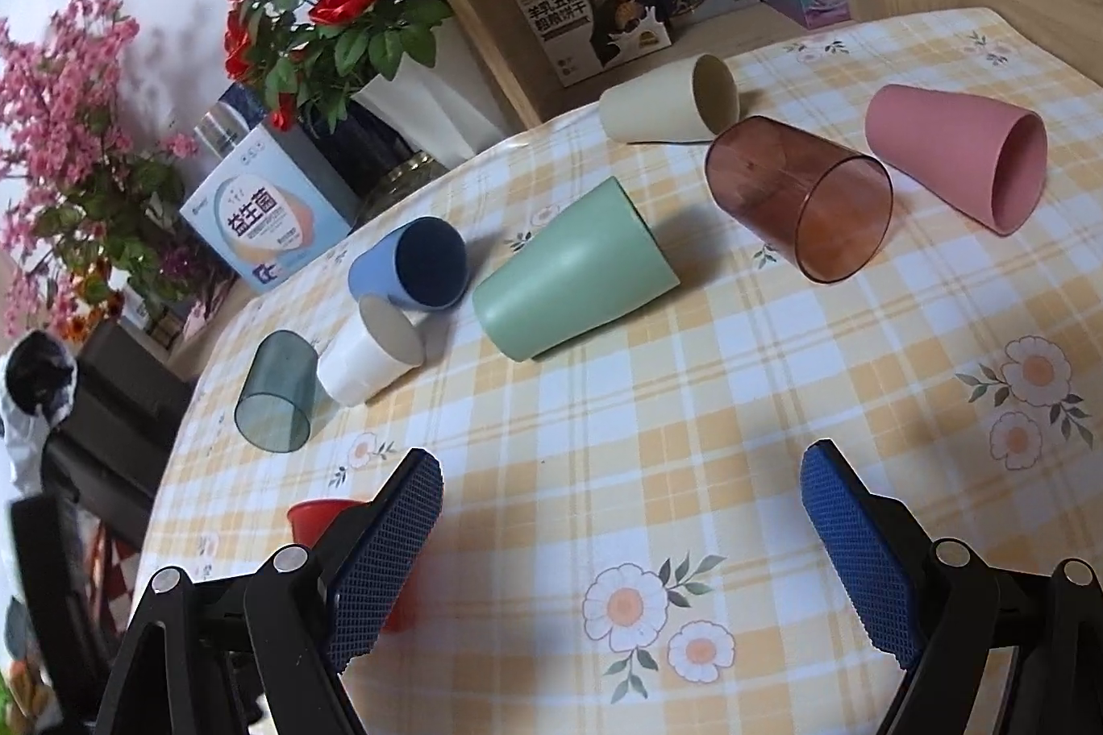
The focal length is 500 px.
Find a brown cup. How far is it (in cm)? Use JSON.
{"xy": [828, 226], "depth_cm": 24.1}
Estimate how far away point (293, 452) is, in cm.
35.4
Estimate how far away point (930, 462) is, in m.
0.17
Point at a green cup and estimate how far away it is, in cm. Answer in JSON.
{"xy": [595, 263], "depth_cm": 25.3}
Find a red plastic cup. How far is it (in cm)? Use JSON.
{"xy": [976, 151], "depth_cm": 18.9}
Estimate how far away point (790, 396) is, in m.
0.22
